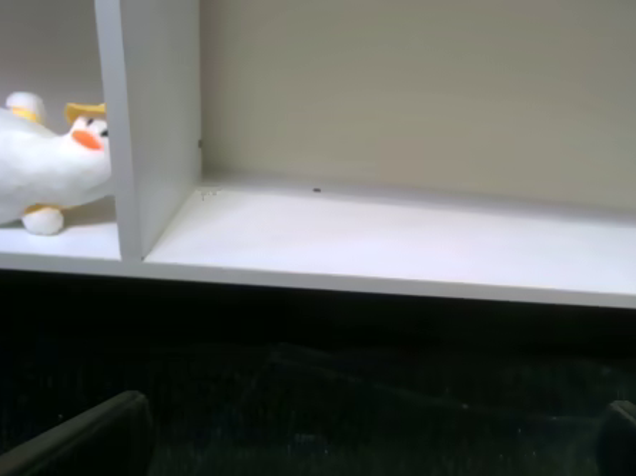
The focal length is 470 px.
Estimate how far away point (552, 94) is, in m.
0.465
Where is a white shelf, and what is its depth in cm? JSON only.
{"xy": [477, 244], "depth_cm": 38.7}
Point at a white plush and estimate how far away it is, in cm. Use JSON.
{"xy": [0, 163], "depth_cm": 28.4}
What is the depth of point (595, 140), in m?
0.490
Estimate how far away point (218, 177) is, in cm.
45.2
